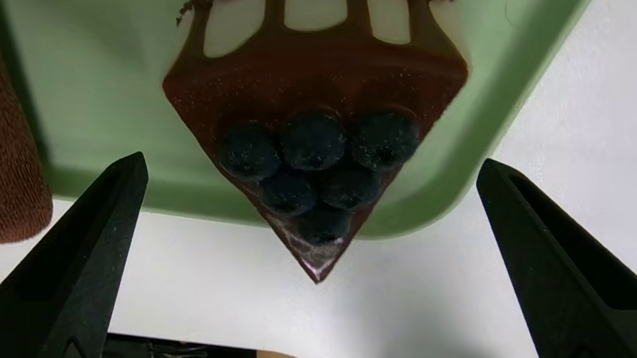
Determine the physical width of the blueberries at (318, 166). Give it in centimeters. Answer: 1.5 cm
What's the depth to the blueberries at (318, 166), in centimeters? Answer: 10.1 cm
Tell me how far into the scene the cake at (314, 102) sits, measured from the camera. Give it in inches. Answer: 3.8 in
